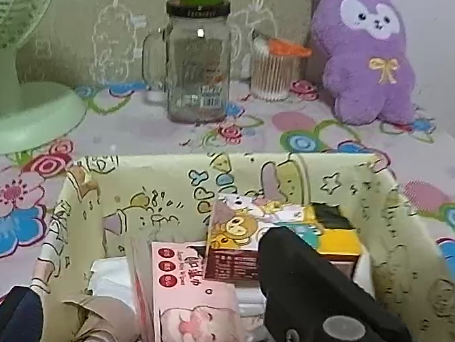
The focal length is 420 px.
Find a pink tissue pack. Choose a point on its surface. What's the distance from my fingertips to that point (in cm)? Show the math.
Where the fingertips would meet: pixel (188, 287), depth ≈ 13.1 cm
Pink tissue pack: pixel (195, 316), depth ≈ 17.7 cm
Forward = object depth - fingertip depth = 17.7 - 13.1 = 4.6 cm
Right of the fingertips ≈ 0.3 cm
Down from the fingertips ≈ 2.6 cm
Total distance = sqrt(forward^2 + right^2 + down^2) = sqrt(4.6^2 + 0.3^2 + 2.6^2) = 5.3 cm
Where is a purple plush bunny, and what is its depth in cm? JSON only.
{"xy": [368, 49], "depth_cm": 46.7}
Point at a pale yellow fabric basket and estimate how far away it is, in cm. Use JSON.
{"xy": [409, 234], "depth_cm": 20.0}
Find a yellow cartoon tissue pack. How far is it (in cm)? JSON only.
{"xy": [239, 230], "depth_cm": 19.3}
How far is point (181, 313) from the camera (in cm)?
17.8
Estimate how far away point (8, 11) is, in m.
0.330
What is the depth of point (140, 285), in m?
0.205
